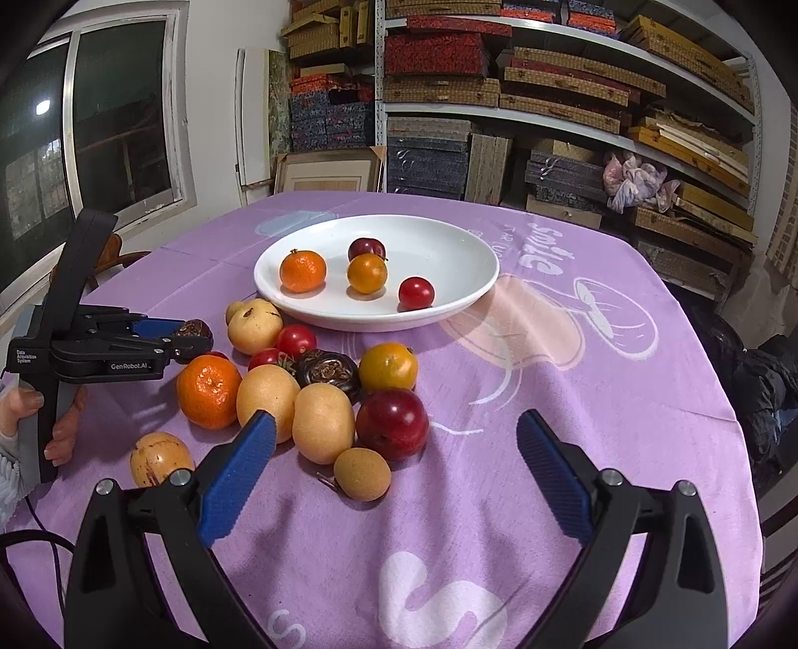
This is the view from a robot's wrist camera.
(1) The white plate at [436, 251] is fixed. To meet it, should the red tomato at [417, 294] go farther from the camera or closer to the camera? Reply with one of those two words.
Solution: farther
(2) With respect to the smooth orange fruit at [367, 273], what is the relative position of the red tomato at [417, 294] along the camera's left/right, up/down and forward/back axes? Give it in inches. Count left and down and forward as positive.
Solution: [-1.7, +0.8, -0.7]
(3) Based on the photo, is the smooth orange fruit at [367, 273] narrow enough to grip with fingers that open to 0.8 inches? (yes/no)
Solution: No.
